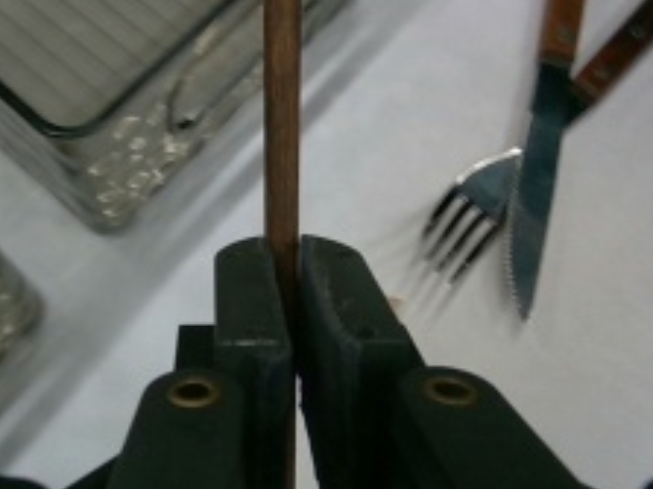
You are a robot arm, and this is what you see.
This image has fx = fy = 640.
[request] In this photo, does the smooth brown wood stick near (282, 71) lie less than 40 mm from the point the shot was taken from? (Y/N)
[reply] N
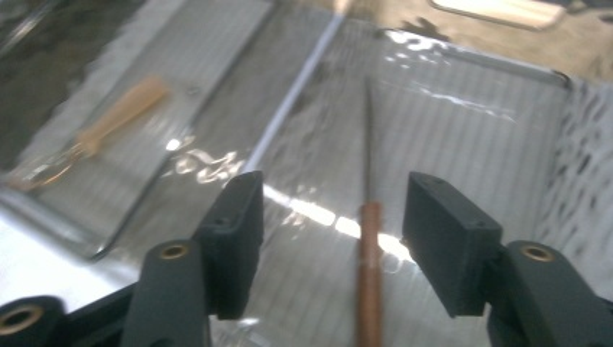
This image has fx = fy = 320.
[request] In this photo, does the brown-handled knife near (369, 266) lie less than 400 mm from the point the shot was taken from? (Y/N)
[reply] Y
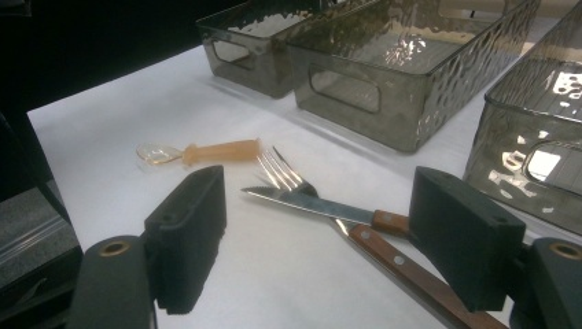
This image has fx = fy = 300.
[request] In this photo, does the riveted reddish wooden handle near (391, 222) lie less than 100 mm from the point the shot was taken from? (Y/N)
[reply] N
